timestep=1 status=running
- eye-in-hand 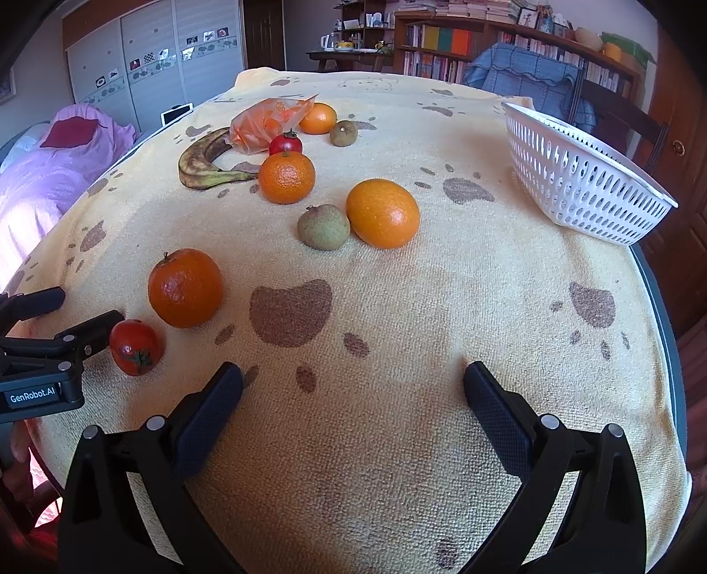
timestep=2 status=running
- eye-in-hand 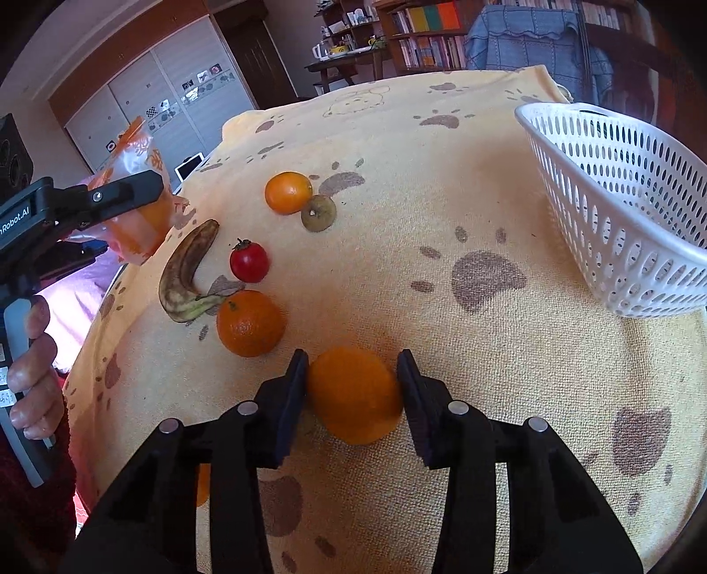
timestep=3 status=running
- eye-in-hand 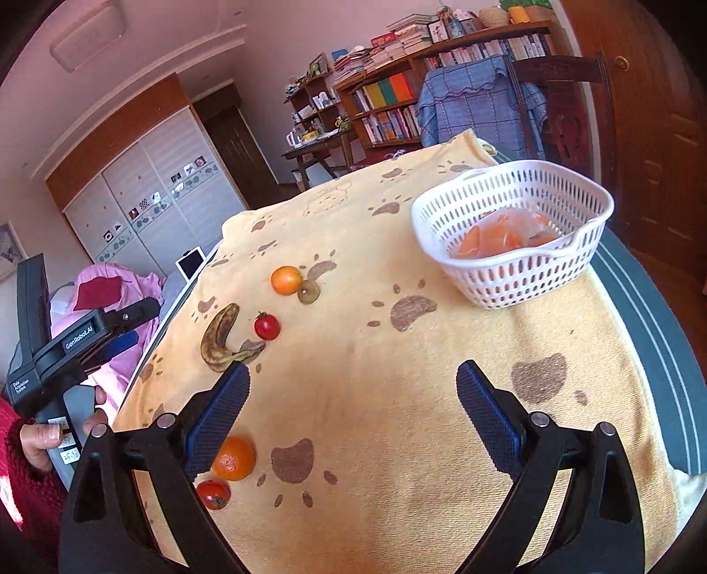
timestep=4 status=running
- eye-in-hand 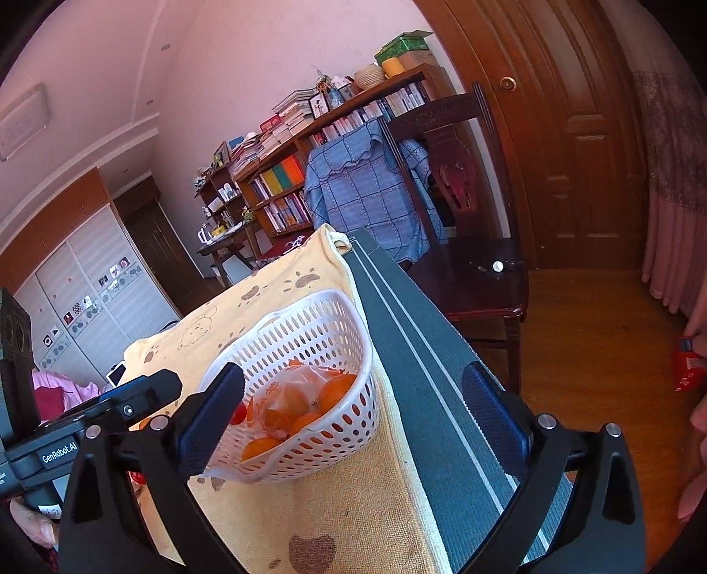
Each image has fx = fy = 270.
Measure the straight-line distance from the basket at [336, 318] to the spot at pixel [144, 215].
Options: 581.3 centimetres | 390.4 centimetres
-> 581.3 centimetres
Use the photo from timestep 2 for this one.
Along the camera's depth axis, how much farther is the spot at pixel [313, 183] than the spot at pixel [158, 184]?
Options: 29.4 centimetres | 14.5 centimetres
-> 14.5 centimetres
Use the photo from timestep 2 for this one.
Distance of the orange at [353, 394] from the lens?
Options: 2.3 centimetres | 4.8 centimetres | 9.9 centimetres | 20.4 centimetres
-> 9.9 centimetres
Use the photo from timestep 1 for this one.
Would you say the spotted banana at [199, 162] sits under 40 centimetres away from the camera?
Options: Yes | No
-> Yes
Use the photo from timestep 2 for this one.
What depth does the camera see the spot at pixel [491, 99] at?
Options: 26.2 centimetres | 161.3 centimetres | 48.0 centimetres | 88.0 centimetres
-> 26.2 centimetres
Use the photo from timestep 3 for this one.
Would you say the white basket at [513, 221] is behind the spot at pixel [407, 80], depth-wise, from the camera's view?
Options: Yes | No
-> No
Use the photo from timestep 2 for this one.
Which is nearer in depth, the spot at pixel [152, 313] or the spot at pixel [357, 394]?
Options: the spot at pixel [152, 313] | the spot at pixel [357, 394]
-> the spot at pixel [357, 394]
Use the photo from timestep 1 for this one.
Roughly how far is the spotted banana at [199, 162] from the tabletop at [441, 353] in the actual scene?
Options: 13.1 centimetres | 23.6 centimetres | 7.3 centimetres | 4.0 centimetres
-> 23.6 centimetres
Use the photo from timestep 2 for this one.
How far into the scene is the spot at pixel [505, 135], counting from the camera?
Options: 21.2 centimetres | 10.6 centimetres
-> 21.2 centimetres
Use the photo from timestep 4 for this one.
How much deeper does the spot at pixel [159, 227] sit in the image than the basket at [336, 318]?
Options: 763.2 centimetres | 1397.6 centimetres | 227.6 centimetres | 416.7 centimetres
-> 416.7 centimetres
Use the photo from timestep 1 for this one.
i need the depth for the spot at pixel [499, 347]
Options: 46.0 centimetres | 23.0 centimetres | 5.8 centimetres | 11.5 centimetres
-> 11.5 centimetres
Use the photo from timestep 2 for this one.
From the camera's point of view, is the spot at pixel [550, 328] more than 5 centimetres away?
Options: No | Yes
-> Yes
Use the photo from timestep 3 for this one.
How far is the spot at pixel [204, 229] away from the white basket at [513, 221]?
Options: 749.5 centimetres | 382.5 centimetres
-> 382.5 centimetres
